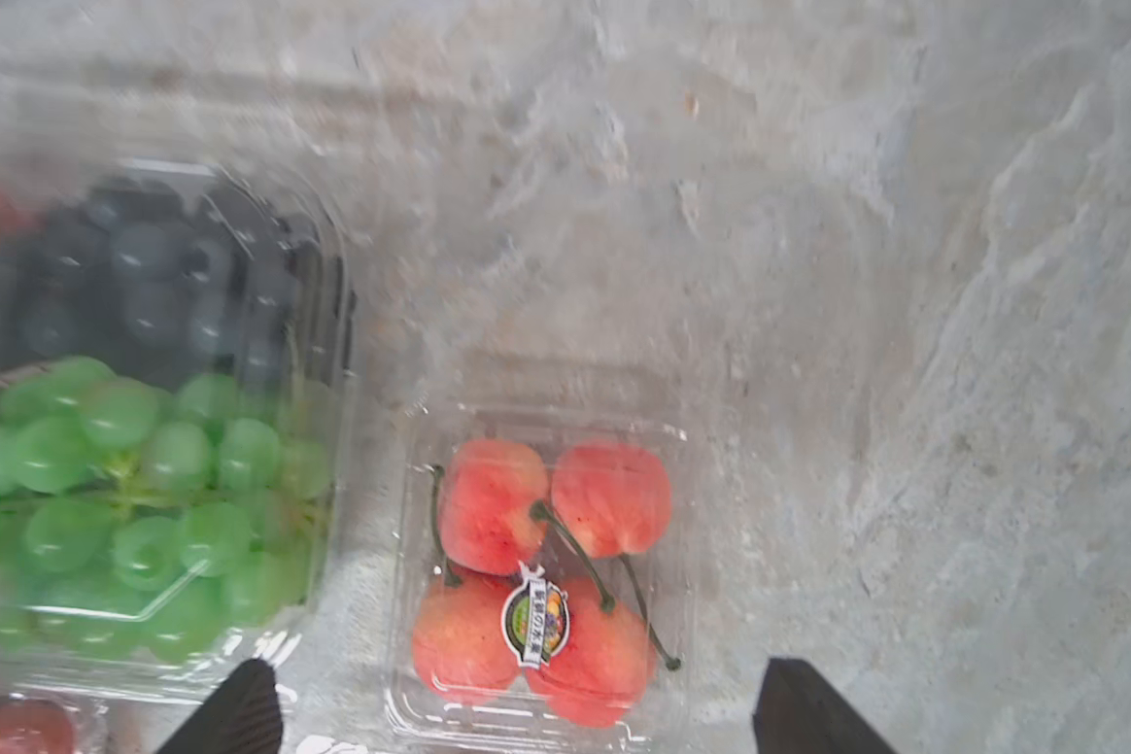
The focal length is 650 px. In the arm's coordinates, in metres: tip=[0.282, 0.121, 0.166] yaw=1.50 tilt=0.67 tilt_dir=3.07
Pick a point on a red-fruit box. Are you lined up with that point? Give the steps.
Red-fruit box: pixel (535, 637)
Spot straight below the gripper: (519, 565)
Gap right in the picture: about 0.005 m
Gap up in the picture: about -0.021 m
Picture right, in the arm's axes = (cos(yaw), sin(yaw)) = (cos(1.50), sin(1.50)) = (0.071, 0.997)
Picture up, in the arm's axes = (-sin(yaw), cos(yaw)) = (-0.997, 0.071)
Move = gap right * picture right + gap up * picture up = 0.005 * (0.071, 0.997) + (-0.021) * (-0.997, 0.071) = (0.021, 0.003) m
Target = tip + move = (0.282, 0.121) + (0.021, 0.003) = (0.303, 0.124) m
Length of the move = sqrt(0.021^2 + 0.003^2) = 0.021 m
Lined up (within 0.02 m)? 0.021 >= 0.02, so no
